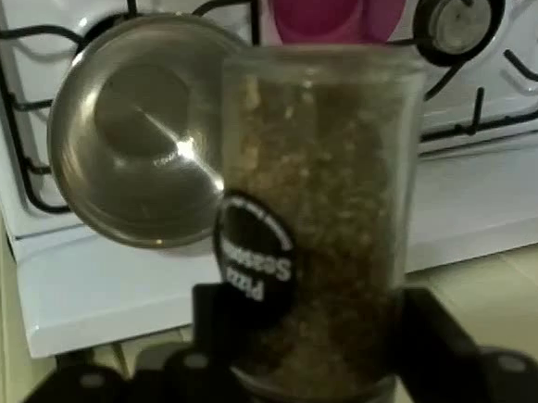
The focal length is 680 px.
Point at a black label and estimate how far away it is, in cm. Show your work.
Pixel: (251, 234)
Endpoints: (253, 197), (257, 321)
Size in pixels = √((257 − 253)² + (321 − 197)²) = 124 px
True size ≈ 2.7 cm
Distance = focal length × true size ÷ size in pixels = 680 × 2.7 ÷ 124 = 14.8 cm
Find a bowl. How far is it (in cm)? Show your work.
Pixel: (136, 105)
Endpoints: (121, 243), (158, 15)
Size in pixels = √((158 − 121)² + (243 − 15)²) = 231 px
True size ≈ 16.9 cm
Distance = focal length × true size ÷ size in pixels = 680 × 16.9 ÷ 231 = 49.7 cm
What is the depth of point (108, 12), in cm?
57.1
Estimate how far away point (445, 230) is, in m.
0.656
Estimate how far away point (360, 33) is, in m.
0.622
